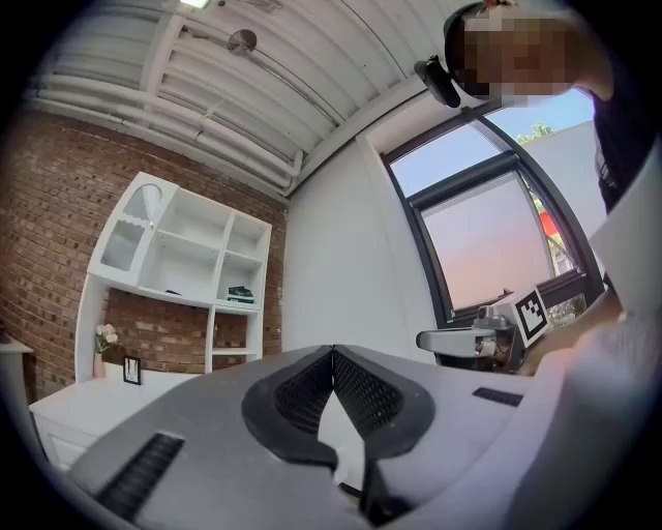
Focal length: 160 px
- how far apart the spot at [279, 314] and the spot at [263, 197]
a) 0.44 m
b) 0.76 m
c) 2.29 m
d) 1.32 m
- d) 1.32 m
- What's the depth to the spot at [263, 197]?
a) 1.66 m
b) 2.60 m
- a) 1.66 m
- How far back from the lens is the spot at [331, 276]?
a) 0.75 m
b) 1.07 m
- b) 1.07 m
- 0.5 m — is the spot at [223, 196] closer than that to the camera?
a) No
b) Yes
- a) No
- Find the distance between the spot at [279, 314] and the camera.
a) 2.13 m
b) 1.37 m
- b) 1.37 m
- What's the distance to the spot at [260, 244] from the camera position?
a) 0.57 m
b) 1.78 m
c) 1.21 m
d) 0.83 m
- c) 1.21 m
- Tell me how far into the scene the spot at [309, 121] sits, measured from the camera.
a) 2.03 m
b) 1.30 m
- b) 1.30 m
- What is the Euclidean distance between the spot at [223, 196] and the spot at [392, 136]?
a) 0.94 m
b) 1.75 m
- b) 1.75 m
